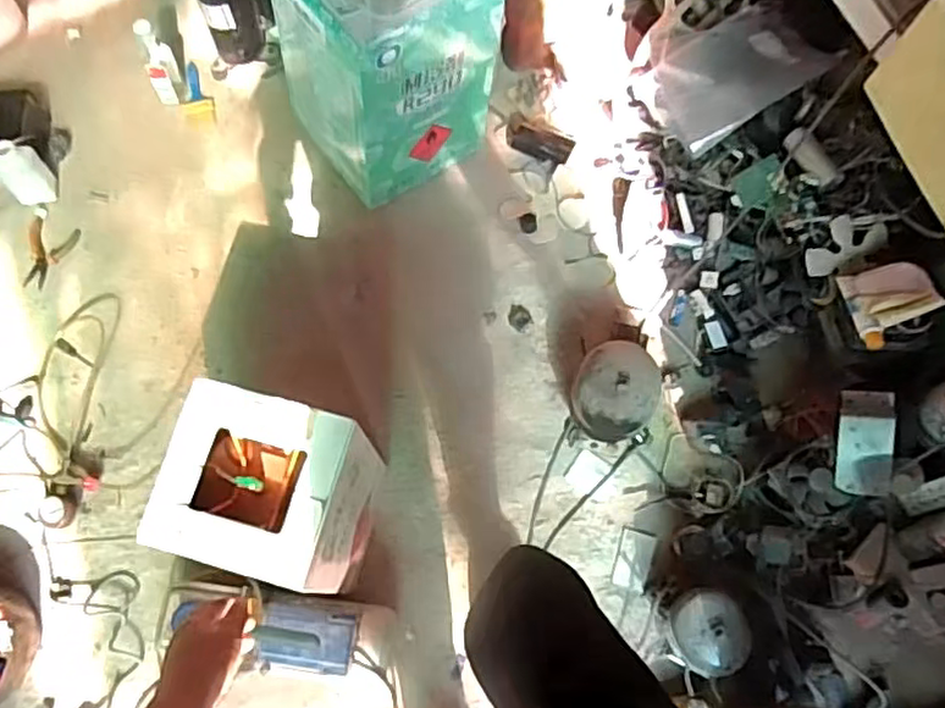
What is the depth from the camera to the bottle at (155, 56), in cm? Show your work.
Edges: (143, 17), (175, 106)
Actual size parallel to the image plane ≈ 20.6 cm
Apparent size = √((175 − 143)² + (106 − 17)²) = 95 px
Focal length ≈ 740 px
Depth = focal length × actual size / apparent size = 740 × 20.6 / 95 = 160.5 cm
